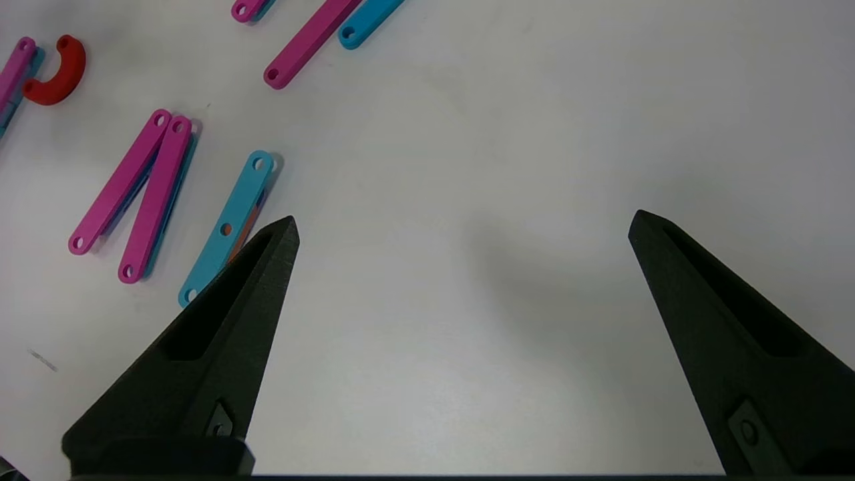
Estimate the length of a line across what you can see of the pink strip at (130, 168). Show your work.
True size: about 12.8 cm
Opposite edges: (74, 254), (168, 112)
Size in the image = sqrt((168 - 74)^2 + (254 - 112)^2) = 170 px
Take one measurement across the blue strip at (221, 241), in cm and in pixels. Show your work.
True size: about 10.6 cm
Opposite edges: (196, 292), (267, 153)
Size in the image = sqrt((267 - 196)^2 + (292 - 153)^2) = 156 px
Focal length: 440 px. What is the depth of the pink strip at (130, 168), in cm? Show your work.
Distance from the camera = focal length * true size / size in the image = 440 * 12.8 / 170 = 33.1 cm
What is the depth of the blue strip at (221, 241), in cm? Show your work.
Distance from the camera = focal length * true size / size in the image = 440 * 10.6 / 156 = 29.9 cm
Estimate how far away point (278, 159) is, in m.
0.309
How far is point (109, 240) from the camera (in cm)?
33.5
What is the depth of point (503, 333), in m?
0.245
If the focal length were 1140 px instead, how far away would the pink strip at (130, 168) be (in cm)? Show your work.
Distance from the camera = focal length * true size / size in the image = 1140 * 12.8 / 170 = 85.8 cm
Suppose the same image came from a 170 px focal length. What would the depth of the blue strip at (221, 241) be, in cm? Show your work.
Distance from the camera = focal length * true size / size in the image = 170 * 10.6 / 156 = 11.6 cm
